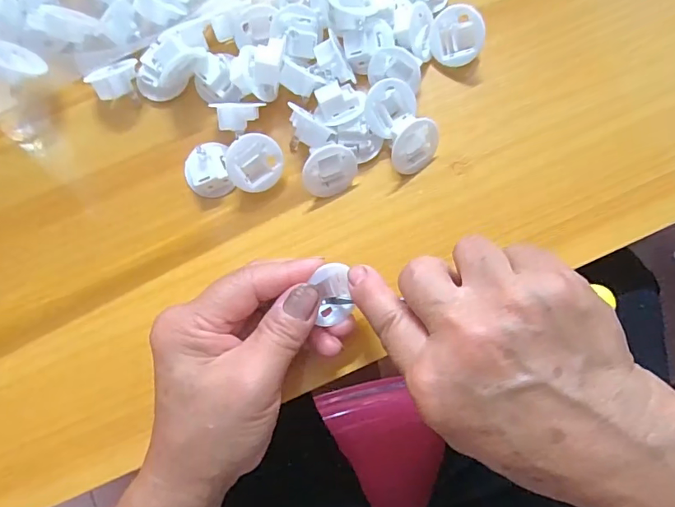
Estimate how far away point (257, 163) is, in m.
0.26
